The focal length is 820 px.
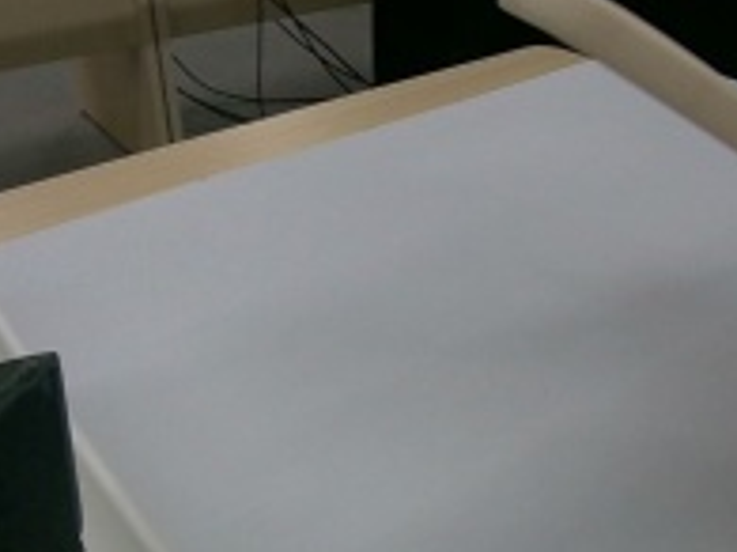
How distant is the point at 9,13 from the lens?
5.132 feet

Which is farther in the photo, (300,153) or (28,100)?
(28,100)

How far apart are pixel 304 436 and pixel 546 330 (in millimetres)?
123

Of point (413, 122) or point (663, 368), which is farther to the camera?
point (413, 122)

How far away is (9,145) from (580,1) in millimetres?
2137

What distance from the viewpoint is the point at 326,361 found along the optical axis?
348 millimetres

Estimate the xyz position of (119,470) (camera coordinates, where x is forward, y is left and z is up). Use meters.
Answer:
(0.295, 0.089, -0.070)

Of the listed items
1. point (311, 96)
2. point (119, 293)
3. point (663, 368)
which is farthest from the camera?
point (311, 96)

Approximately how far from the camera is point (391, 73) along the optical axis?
1.639 meters

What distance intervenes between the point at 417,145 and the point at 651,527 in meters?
0.310

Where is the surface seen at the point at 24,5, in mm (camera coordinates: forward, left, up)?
(1575, 636, 499)

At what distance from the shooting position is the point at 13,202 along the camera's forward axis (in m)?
0.503

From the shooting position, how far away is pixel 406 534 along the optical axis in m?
0.270

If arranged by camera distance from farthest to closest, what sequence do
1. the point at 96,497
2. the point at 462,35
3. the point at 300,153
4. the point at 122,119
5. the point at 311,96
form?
the point at 311,96 > the point at 122,119 > the point at 462,35 > the point at 300,153 > the point at 96,497

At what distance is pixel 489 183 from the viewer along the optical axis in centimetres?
48.3

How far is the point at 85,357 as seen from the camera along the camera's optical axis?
0.348 metres

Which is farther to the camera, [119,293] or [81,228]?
[81,228]

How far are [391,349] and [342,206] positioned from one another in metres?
0.129

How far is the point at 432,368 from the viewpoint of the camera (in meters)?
0.343

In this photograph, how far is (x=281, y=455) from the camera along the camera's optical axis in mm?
301

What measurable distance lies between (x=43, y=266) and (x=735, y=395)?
0.323 m

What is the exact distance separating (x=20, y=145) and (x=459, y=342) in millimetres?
1982

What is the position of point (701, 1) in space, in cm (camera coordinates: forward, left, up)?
(119.3, -48.6, 39.9)
